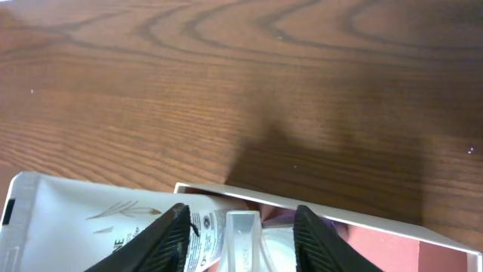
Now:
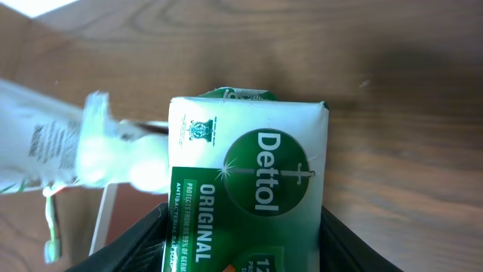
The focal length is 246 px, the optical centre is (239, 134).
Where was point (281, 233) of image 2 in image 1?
moved
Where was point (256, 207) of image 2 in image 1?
moved
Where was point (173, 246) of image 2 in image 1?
moved
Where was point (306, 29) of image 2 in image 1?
[388, 75]
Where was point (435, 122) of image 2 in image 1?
out of view
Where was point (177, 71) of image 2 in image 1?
[214, 101]
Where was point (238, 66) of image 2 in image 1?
[301, 107]
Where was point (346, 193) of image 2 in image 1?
out of view
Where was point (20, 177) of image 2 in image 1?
out of view
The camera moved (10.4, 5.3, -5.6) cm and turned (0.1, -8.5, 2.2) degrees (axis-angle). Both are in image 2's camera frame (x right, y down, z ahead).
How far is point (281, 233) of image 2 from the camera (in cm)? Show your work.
Same point in image 1: it moved, so can't triangulate
Depth ≈ 7.5 cm
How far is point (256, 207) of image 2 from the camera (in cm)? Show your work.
Same point in image 1: it moved, so can't triangulate
Depth ≈ 7.6 cm
